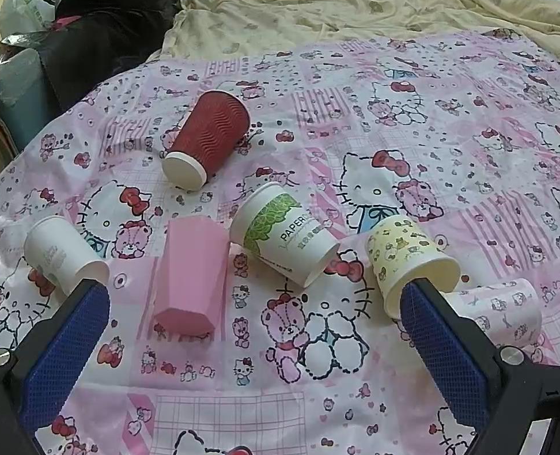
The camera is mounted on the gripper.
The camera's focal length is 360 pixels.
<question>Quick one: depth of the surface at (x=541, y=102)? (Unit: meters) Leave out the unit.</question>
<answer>0.477</answer>
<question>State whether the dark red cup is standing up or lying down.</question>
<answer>lying on its side</answer>
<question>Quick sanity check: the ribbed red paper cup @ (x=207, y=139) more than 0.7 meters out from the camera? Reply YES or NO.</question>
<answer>NO</answer>
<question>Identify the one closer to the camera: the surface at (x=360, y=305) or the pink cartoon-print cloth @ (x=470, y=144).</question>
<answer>surface at (x=360, y=305)</answer>
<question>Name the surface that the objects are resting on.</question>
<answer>a pink and white cartoon-print cloth</answer>
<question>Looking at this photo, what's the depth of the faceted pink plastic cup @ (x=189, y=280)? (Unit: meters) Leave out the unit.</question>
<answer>0.285</answer>
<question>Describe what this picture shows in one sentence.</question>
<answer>Several cups in white, pink, red, yellow and green-and-white lie scattered on a patterned cloth, with two dark blue gripper fingers reaching in from the bottom corners.</answer>
